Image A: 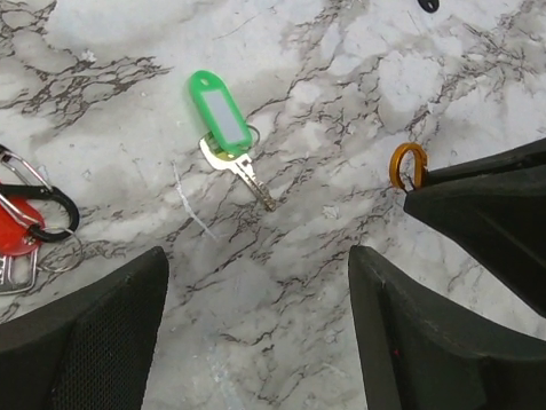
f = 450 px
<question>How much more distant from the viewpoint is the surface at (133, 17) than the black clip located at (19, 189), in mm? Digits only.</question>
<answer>44</answer>
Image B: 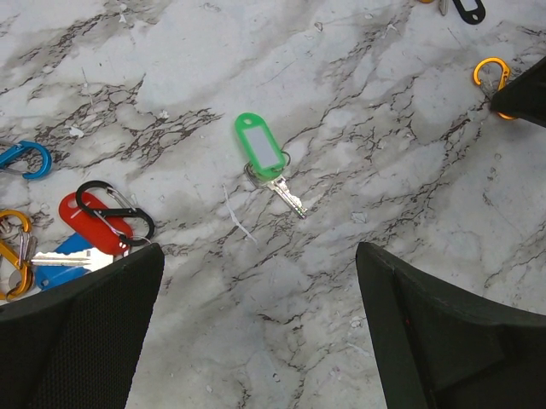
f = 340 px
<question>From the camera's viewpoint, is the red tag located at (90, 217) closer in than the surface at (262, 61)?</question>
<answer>yes</answer>
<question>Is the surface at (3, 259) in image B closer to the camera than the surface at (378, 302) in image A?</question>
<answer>no</answer>
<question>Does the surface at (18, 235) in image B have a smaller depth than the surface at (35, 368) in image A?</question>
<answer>no</answer>
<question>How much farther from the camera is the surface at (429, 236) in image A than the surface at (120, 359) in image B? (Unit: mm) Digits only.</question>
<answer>185</answer>
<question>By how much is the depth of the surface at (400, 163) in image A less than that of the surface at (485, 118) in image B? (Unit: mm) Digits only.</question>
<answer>53</answer>
